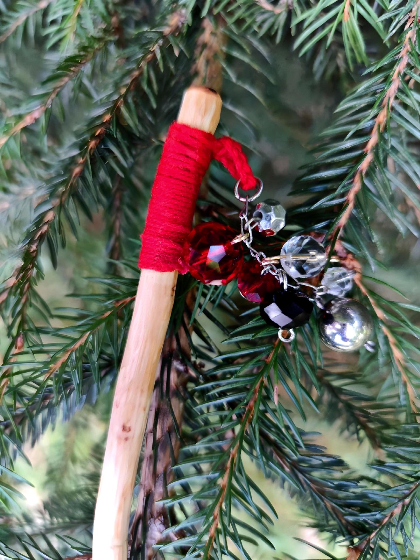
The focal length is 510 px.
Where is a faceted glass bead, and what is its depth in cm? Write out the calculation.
Pixel: (213, 253)
Edge pixels: (199, 224), (227, 283)
Size in pixels = √((227 − 199)² + (283 − 224)²) = 65 px
Physical size ≈ 1.5 cm
Distance = focal length × physical size / size in pixels = 510 × 1.5 / 65 = 11.8 cm
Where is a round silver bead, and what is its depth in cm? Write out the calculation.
Pixel: (345, 325)
Edge pixels: (319, 331), (371, 318)
Size in pixels = √((371 − 319)² + (331 − 318)²) = 54 px
Physical size ≈ 1.2 cm
Distance = focal length × physical size / size in pixels = 510 × 1.2 / 54 = 11.3 cm
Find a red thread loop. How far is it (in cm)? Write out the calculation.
Pixel: (184, 191)
Edge pixels: (146, 267), (212, 135)
Size in pixels = √((212 − 146)² + (267 − 135)²) = 148 px
Physical size ≈ 3.3 cm
Distance = focal length × physical size / size in pixels = 510 × 3.3 / 148 = 11.4 cm
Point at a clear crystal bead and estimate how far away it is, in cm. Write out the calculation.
Pixel: (303, 256)
Edge pixels: (280, 253), (326, 260)
Size in pixels = √((326 − 280)² + (260 − 253)²) = 47 px
Physical size ≈ 1.0 cm
Distance = focal length × physical size / size in pixels = 510 × 1.0 / 47 = 10.9 cm
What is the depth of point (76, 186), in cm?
12.4
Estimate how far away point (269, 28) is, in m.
0.122
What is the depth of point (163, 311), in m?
0.115
